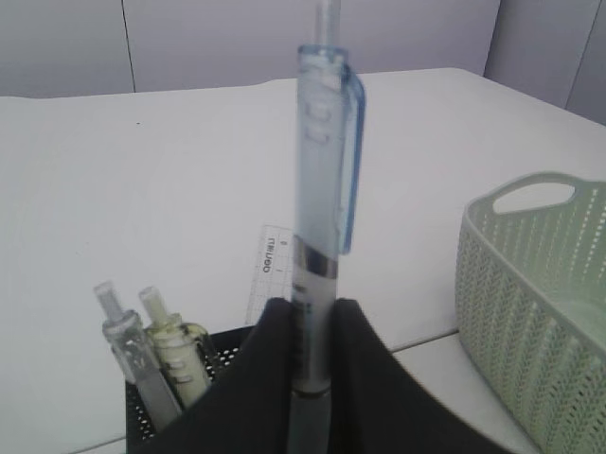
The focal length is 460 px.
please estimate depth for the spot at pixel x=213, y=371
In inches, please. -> Roughly 6.1 inches
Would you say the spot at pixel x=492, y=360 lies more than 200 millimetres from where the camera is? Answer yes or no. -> Yes
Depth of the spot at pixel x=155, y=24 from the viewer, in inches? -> Roughly 31.8 inches
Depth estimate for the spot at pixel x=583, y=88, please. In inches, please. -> Roughly 36.8 inches
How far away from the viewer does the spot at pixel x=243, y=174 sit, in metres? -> Roughly 0.496 metres
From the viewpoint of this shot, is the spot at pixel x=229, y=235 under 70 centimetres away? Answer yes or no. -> Yes
